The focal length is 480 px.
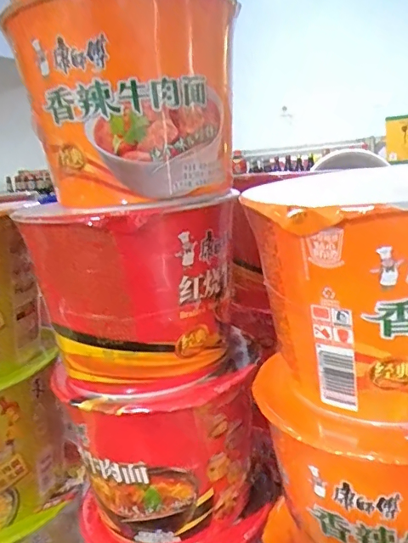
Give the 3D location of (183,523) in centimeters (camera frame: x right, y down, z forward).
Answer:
(-1.2, 15.1, 29.3)

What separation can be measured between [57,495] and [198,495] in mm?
128

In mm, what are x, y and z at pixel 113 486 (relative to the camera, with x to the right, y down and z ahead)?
(-53, 127, 290)

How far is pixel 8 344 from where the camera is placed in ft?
1.046

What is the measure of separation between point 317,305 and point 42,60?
7.26 inches

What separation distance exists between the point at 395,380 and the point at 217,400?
0.103m

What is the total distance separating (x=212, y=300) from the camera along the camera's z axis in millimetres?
274

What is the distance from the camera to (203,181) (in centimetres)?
26.3

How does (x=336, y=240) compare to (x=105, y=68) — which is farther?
(x=105, y=68)

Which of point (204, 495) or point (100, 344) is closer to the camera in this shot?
point (100, 344)

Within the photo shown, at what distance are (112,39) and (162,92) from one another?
0.035 meters

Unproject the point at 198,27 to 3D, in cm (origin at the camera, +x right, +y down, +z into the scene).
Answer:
(-0.3, -13.4, 26.2)

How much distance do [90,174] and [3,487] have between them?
21.6 cm

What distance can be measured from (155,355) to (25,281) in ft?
0.376

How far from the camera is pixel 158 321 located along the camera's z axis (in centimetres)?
26.0

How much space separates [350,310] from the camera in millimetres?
205

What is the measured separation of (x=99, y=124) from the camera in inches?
9.50

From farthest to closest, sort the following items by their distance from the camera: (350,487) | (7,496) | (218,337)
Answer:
(7,496), (218,337), (350,487)

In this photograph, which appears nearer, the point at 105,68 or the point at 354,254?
the point at 354,254

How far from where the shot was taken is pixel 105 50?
23.2 centimetres

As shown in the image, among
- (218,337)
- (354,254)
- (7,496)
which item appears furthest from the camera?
(7,496)

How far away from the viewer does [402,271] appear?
0.622 feet

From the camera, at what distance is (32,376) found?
322mm
